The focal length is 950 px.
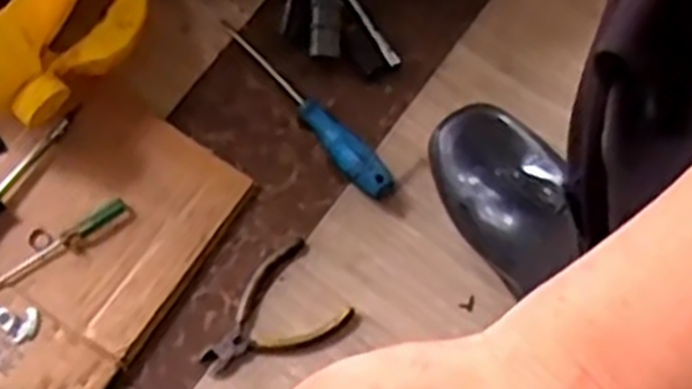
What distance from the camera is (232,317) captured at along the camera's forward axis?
723 mm

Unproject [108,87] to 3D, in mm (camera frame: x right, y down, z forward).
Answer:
(-185, -84, 735)

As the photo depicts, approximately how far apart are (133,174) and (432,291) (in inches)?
9.81

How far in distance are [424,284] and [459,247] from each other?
40 millimetres

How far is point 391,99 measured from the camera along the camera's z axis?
2.533 feet

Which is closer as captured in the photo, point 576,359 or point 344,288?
point 576,359

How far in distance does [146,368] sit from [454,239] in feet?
0.84

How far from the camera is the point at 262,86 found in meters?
0.76

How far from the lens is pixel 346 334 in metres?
0.72

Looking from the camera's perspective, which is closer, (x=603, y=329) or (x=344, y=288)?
(x=603, y=329)

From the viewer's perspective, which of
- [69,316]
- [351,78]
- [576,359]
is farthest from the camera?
[351,78]

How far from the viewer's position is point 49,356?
0.69 meters

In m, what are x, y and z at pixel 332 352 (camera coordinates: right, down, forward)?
(-0.011, 0.121, 0.721)

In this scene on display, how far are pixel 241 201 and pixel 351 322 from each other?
0.13 metres

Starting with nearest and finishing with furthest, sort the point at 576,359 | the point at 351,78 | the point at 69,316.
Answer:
the point at 576,359
the point at 69,316
the point at 351,78

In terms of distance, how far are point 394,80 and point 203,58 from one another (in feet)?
0.52

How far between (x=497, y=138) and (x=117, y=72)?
30.0cm

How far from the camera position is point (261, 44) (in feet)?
2.52

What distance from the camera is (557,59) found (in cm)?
79.9

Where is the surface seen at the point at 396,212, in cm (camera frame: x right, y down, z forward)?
(4.0, 1.4, 75.1)

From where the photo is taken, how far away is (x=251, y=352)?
2.335 ft

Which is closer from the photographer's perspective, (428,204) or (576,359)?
(576,359)

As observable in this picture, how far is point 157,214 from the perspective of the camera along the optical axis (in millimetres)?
724
